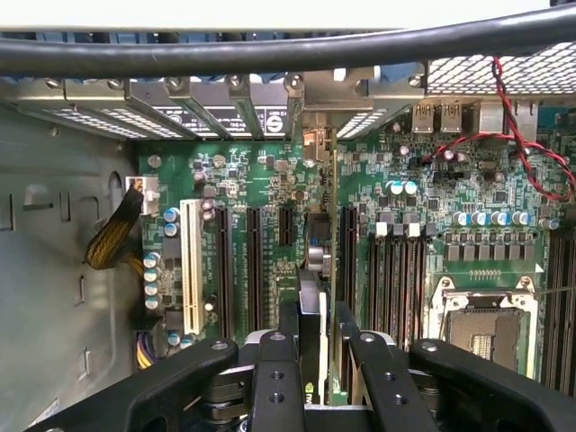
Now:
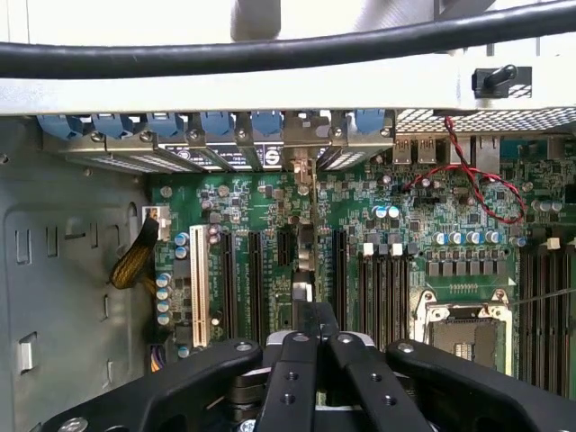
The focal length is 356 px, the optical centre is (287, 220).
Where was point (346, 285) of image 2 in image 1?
[354, 269]
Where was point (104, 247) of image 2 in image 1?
[79, 221]
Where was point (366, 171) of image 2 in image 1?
[381, 141]
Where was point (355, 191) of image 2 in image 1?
[368, 163]
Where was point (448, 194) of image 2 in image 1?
[473, 169]
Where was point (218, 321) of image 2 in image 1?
[212, 306]
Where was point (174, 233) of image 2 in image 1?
[163, 208]
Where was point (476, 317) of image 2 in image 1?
[498, 306]
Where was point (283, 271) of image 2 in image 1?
[284, 252]
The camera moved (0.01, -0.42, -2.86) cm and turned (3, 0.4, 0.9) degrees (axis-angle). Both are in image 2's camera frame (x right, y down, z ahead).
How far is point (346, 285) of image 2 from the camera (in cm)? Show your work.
In image 1: (354, 269)
Lens distortion: small
Corrected for the turn = (354, 269) rotated by (-3, -0.4, -0.9) degrees = (353, 287)
Parallax in x = 353 − 346 = 7 px, too small to triangulate
Depth by eye ≈ 25.7 cm
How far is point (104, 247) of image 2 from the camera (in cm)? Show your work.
In image 1: (79, 221)
Lens distortion: small
Corrected for the turn = (79, 221) rotated by (-3, -0.4, -0.9) degrees = (75, 243)
Parallax in x = 75 − 104 = -29 px
Pixels from centre = 75 − 287 = -212 px
Depth = (focal length × move right − pixels from centre × move ahead) ÷ parallax = (356 × 0.01 − (-212) × (-2.86)) ÷ (-29) = (3.56 − 606.32) ÷ (-29) = -602.76 ÷ (-29) = 20.8 cm
